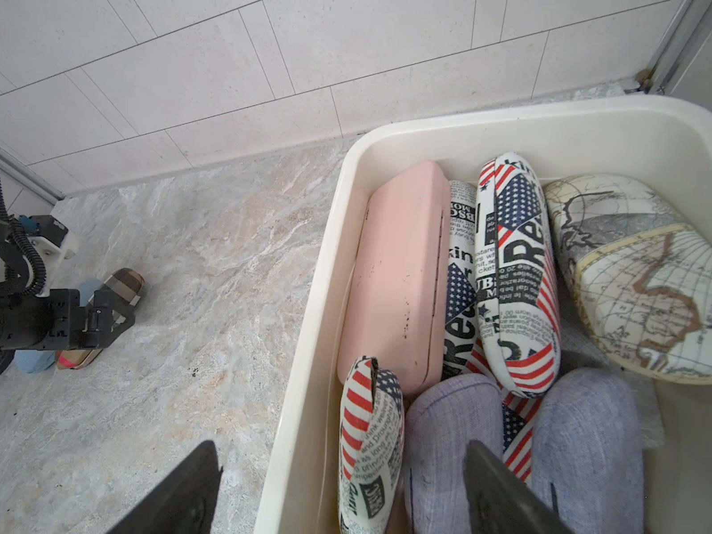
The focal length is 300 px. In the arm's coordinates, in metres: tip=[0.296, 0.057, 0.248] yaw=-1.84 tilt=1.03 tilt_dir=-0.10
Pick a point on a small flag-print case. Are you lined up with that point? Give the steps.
Small flag-print case: pixel (371, 439)
Where the gripper would land if lowered vertically: (357, 459)
Gap right in the image ≈ 0.006 m
Gap up in the image ≈ 0.007 m
Image right, in the arm's axes = (cos(yaw), sin(yaw)) = (cos(-1.84), sin(-1.84)) = (-0.266, -0.964)
Image up, in the arm's axes = (-sin(yaw), cos(yaw)) = (0.964, -0.266)
Move = gap right × image right + gap up × image up = 0.006 × (-0.266, -0.964) + 0.007 × (0.964, -0.266) = (0.005, -0.008) m
Target = tip + move = (0.296, 0.057) + (0.005, -0.008) = (0.301, 0.049) m
Length of the move = √(0.005² + (-0.008)²) = 0.009 m
Lined up (within 0.02 m)? 0.009 < 0.02, so yes
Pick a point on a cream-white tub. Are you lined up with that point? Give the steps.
Cream-white tub: pixel (324, 277)
Where the gripper would land if lowered vertically: (357, 459)
Gap right in the image ≈ -0.027 m
Gap up in the image ≈ 0.103 m
Image right, in the arm's axes = (cos(yaw), sin(yaw)) = (cos(-1.84), sin(-1.84)) = (-0.266, -0.964)
Image up, in the arm's axes = (-sin(yaw), cos(yaw)) = (0.964, -0.266)
Move = gap right × image right + gap up × image up = -0.027 × (-0.266, -0.964) + 0.103 × (0.964, -0.266) = (0.106, -0.001) m
Target = tip + move = (0.296, 0.057) + (0.106, -0.001) = (0.402, 0.056) m
Length of the move = √(0.106² + (-0.001)²) = 0.106 m
Lined up (within 0.02 m)? 0.106 ≥ 0.02, so no
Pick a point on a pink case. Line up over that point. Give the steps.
Pink case: pixel (393, 277)
Where the gripper would land if lowered vertically: (357, 459)
Gap right in the image ≈ 0.019 m
Gap up in the image ≈ 0.102 m
Image right, in the arm's axes = (cos(yaw), sin(yaw)) = (cos(-1.84), sin(-1.84)) = (-0.266, -0.964)
Image up, in the arm's axes = (-sin(yaw), cos(yaw)) = (0.964, -0.266)
Move = gap right × image right + gap up × image up = 0.019 × (-0.266, -0.964) + 0.102 × (0.964, -0.266) = (0.093, -0.045) m
Target = tip + move = (0.296, 0.057) + (0.093, -0.045) = (0.389, 0.012) m
Length of the move = √(0.093² + (-0.045)²) = 0.103 m
Lined up before the move (within 0.02 m)? 0.103 ≥ 0.02, so no
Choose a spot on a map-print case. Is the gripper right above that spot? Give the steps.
Map-print case: pixel (652, 277)
Where the gripper would land if lowered vertically: (357, 459)
Gap right in the image ≈ 0.146 m
Gap up in the image ≈ 0.077 m
Image right, in the arm's axes = (cos(yaw), sin(yaw)) = (cos(-1.84), sin(-1.84)) = (-0.266, -0.964)
Image up, in the arm's axes = (-sin(yaw), cos(yaw)) = (0.964, -0.266)
Move = gap right × image right + gap up × image up = 0.146 × (-0.266, -0.964) + 0.077 × (0.964, -0.266) = (0.035, -0.161) m
Target = tip + move = (0.296, 0.057) + (0.035, -0.161) = (0.331, -0.104) m
Length of the move = √(0.035² + (-0.161)²) = 0.165 m
Lined up (within 0.02 m)? 0.165 ≥ 0.02, so no
